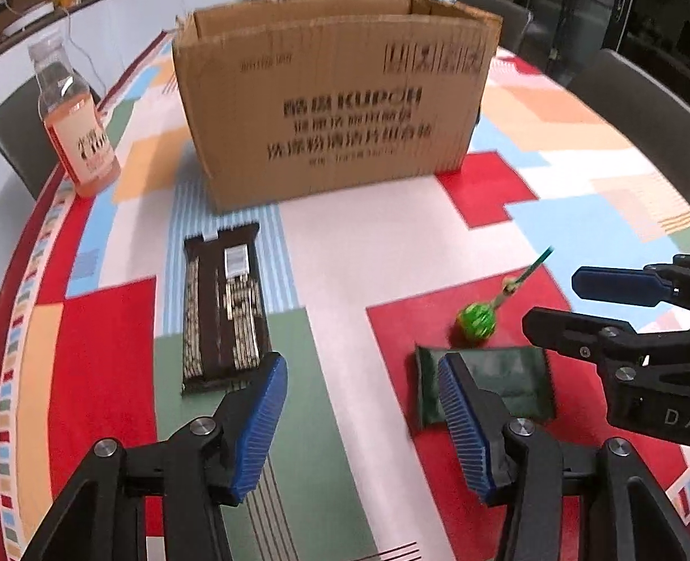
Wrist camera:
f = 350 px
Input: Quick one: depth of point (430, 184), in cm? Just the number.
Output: 30.6
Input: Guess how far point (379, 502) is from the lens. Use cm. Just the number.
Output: 15.9
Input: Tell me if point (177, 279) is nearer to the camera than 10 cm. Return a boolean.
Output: False
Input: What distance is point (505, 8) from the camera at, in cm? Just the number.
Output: 63.6
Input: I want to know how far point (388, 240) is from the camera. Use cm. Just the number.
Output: 26.5
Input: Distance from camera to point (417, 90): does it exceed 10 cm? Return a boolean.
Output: True
